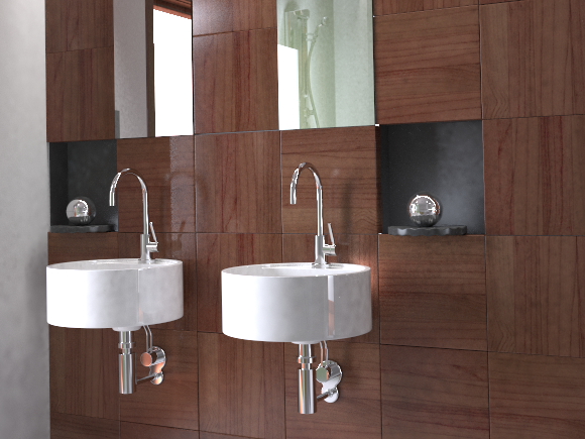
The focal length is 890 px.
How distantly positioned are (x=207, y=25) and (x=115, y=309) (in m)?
0.95

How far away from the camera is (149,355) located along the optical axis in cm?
293

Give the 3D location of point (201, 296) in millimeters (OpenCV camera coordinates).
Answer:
(-294, 246, 2901)

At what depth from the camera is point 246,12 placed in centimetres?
278

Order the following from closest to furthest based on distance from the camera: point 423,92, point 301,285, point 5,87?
point 301,285, point 423,92, point 5,87

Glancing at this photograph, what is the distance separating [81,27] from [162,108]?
46cm

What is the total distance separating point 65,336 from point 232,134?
0.97 metres

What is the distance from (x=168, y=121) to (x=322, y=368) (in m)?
0.95

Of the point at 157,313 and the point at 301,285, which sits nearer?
the point at 301,285

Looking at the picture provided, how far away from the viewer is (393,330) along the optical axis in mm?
2601

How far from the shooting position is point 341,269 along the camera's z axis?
2.58m

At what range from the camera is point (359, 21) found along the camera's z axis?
2.60 meters

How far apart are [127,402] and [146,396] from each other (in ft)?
0.28

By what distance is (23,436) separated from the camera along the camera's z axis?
3.10 meters

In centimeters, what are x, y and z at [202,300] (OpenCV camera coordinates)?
(-29, 26, 290)

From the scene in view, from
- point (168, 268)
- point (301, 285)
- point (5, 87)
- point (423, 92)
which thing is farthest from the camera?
point (5, 87)

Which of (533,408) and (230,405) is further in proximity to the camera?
(230,405)

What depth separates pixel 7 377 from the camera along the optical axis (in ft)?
9.96

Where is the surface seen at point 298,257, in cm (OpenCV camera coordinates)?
(2, 12, 273)

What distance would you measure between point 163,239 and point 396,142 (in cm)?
84

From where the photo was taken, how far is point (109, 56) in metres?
3.04

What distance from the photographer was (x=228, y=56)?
2818mm
